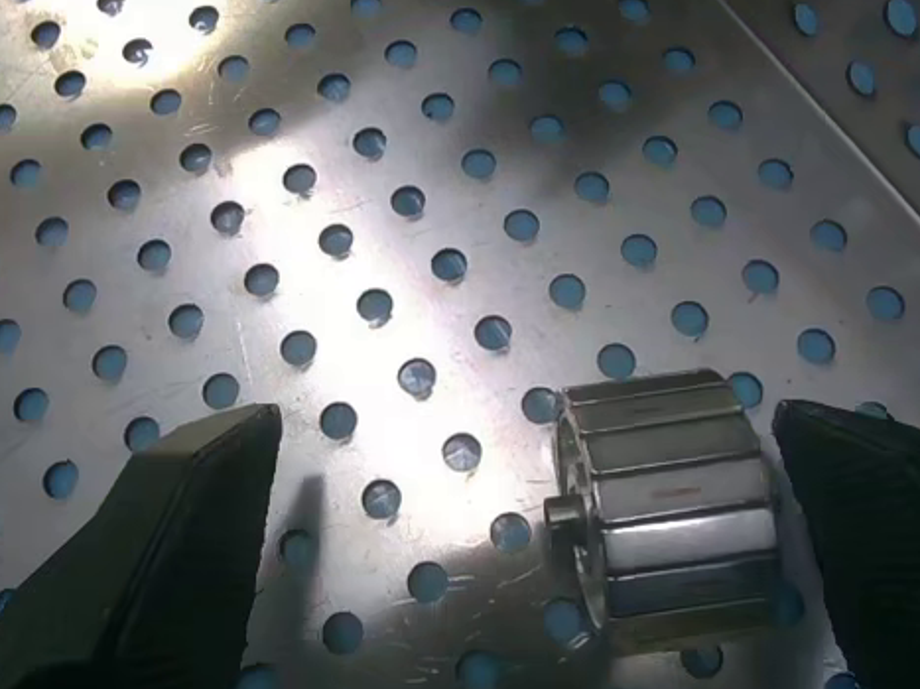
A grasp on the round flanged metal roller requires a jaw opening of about 0.03 meters.
